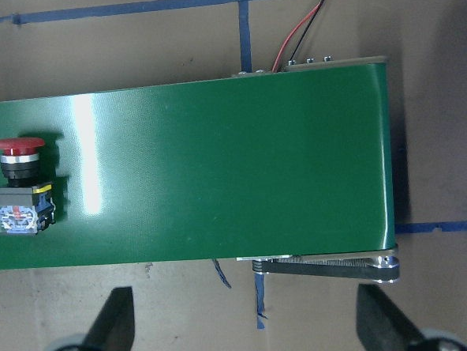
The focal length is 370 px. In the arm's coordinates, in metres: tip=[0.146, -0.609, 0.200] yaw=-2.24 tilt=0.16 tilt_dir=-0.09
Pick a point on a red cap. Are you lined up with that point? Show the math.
Red cap: pixel (13, 145)
Going straight down, the gripper lands at: (247, 234)
Gap right in the picture ≈ -0.189 m
Gap up in the picture ≈ 0.078 m
Picture right, in the arm's axes = (cos(yaw), sin(yaw)) = (cos(-2.24), sin(-2.24)) = (-0.620, -0.784)
Picture up, in the arm's axes = (-sin(yaw), cos(yaw)) = (0.784, -0.620)
Move = gap right × picture right + gap up × picture up = -0.189 × (-0.620, -0.784) + 0.078 × (0.784, -0.620) = (0.178, 0.100) m
Goal = tip + move = (0.146, -0.609) + (0.178, 0.100) = (0.324, -0.509) m
Length of the move = √(0.178² + 0.100²) = 0.204 m
Lined up (within 0.02 m)? 0.204 ≥ 0.02, so no
